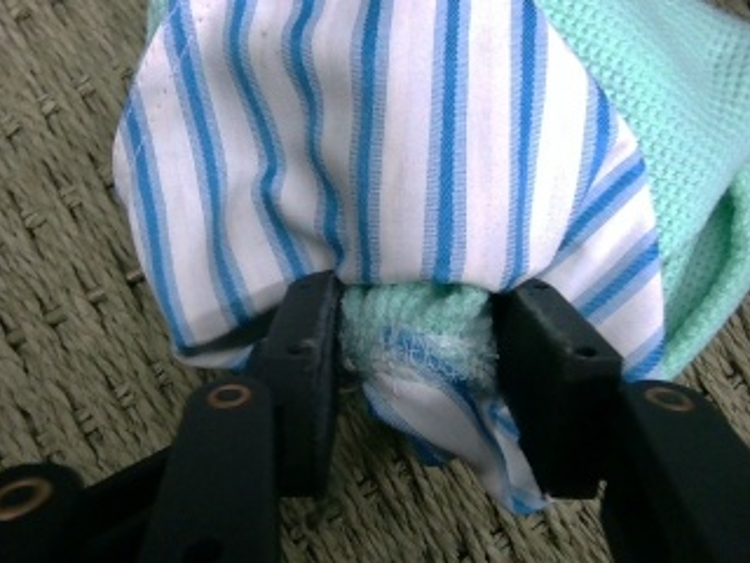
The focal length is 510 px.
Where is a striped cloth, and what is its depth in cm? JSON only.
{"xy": [385, 141], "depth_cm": 9.6}
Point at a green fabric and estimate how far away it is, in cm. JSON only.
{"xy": [694, 71], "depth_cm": 11.1}
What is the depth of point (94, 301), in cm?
12.8
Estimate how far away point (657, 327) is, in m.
0.089
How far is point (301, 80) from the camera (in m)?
0.092
